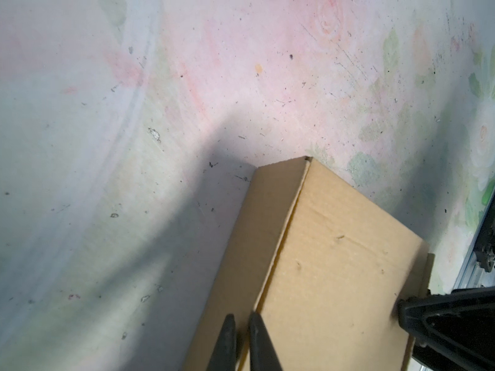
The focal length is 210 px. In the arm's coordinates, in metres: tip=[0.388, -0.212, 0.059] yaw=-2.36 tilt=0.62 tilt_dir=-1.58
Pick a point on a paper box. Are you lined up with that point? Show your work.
Paper box: pixel (338, 257)
Spot straight below the gripper: (223, 303)
Offset right in the picture ≈ 0.060 m
Offset up in the picture ≈ 0.021 m
Picture right, in the arm's axes = (cos(yaw), sin(yaw)) = (cos(-2.36), sin(-2.36)) = (-0.710, -0.704)
Picture up, in the arm's axes = (-sin(yaw), cos(yaw)) = (0.704, -0.710)
Move = offset right × picture right + offset up × picture up = 0.060 × (-0.710, -0.704) + 0.021 × (0.704, -0.710) = (-0.028, -0.057) m
New position = tip + move = (0.388, -0.212) + (-0.028, -0.057) = (0.360, -0.269) m
Distance to move = √((-0.028)² + (-0.057)²) = 0.064 m
Lined up (within 0.02 m)? 0.064 ≥ 0.02, so no
